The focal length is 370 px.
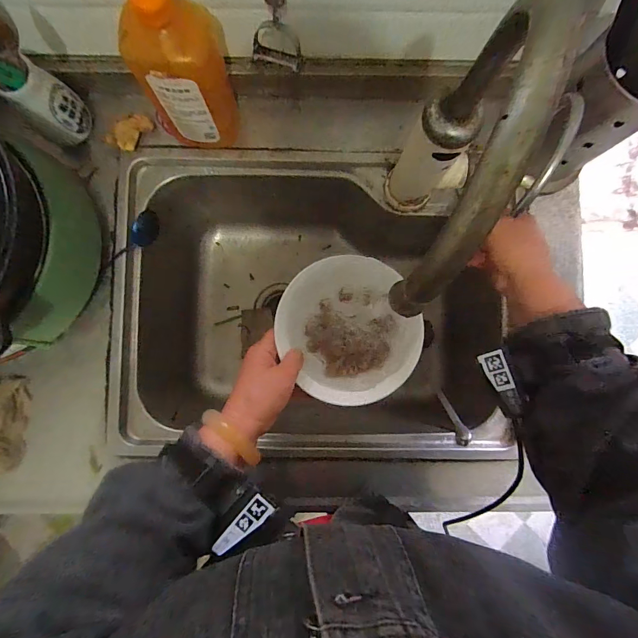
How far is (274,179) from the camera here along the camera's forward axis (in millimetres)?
717

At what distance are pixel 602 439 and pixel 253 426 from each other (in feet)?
0.969

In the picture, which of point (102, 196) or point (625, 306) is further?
point (625, 306)

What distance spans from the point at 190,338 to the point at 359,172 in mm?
440

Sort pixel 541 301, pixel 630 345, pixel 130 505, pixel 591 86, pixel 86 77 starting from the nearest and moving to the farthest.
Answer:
pixel 130 505 → pixel 541 301 → pixel 591 86 → pixel 86 77 → pixel 630 345

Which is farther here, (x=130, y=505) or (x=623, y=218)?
(x=623, y=218)

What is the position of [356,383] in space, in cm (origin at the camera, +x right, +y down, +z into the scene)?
(4.5, 7.6, 43.4)

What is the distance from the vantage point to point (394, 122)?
521mm

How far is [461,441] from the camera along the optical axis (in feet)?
1.694

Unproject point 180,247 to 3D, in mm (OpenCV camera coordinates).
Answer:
(-260, -135, 688)

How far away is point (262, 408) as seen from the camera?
36.9 cm

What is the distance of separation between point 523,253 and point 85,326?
555 millimetres

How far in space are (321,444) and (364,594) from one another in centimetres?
34.2

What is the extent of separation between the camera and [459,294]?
0.664 meters

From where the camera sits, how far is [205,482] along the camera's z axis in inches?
12.90

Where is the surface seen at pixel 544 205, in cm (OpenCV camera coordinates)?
(32.8, -16.5, 53.4)

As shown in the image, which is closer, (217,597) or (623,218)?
(217,597)

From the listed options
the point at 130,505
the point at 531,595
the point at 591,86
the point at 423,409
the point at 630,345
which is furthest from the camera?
the point at 630,345

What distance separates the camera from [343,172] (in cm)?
53.5

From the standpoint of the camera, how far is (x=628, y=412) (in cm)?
26.9

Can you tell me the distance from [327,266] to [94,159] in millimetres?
385

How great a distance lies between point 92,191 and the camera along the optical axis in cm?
52.0

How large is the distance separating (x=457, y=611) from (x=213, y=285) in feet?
2.115
